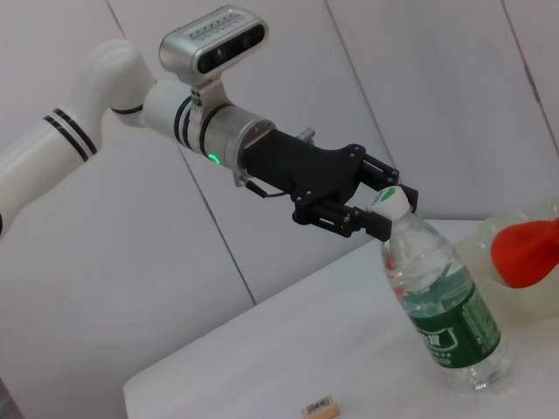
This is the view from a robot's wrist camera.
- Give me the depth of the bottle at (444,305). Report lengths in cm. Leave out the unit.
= 42.0
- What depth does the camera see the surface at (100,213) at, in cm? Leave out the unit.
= 85.9
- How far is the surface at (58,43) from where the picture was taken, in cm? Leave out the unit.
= 83.8
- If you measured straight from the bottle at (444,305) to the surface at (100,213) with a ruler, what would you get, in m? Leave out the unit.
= 0.614
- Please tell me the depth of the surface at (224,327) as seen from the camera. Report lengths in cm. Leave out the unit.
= 88.7
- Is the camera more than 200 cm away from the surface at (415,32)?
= No.
